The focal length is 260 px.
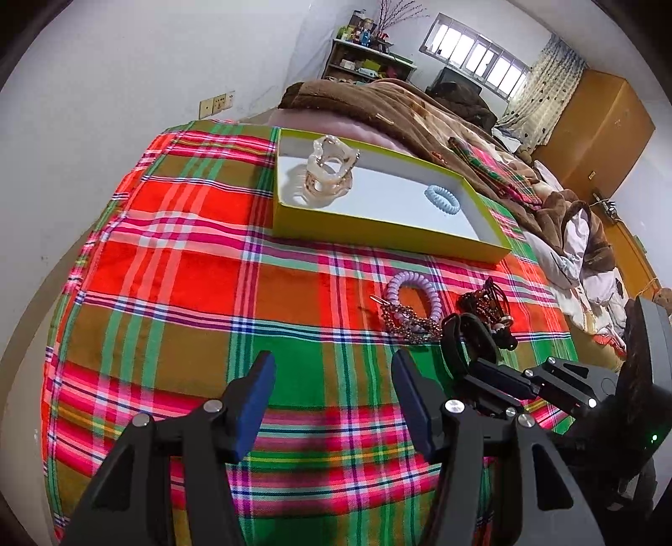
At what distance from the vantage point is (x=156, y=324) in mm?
130

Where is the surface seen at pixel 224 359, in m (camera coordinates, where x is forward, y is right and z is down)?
(0.137, -0.063, 0.041)

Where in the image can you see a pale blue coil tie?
(441, 198)

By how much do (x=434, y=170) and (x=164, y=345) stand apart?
37.8cm

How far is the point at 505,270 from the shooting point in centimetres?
28.5

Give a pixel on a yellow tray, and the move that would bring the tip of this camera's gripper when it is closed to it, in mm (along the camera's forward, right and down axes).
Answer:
(378, 227), offset (73, 38, -85)

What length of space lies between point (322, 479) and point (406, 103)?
947 millimetres

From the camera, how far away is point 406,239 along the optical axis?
0.221 m

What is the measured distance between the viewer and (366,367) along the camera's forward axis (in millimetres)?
162

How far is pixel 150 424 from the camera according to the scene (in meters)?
0.060

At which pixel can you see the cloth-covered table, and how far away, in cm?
[177,261], 15.6 cm

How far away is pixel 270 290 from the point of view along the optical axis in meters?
0.170

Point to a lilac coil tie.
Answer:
(414, 300)

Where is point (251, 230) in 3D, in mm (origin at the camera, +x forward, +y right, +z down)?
(194, -63, -46)

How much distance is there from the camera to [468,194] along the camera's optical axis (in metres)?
0.331

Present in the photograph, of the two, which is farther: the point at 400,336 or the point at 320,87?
the point at 320,87

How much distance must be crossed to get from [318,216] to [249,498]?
18.7 cm

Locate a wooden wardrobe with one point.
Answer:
(597, 122)

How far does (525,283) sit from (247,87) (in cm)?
145.9

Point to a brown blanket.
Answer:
[399, 105]

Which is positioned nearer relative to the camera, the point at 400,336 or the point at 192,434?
the point at 192,434

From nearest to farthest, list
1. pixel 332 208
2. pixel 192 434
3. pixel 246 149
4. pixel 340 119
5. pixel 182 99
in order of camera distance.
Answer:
pixel 192 434, pixel 332 208, pixel 246 149, pixel 340 119, pixel 182 99

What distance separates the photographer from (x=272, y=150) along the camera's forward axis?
27.7 cm
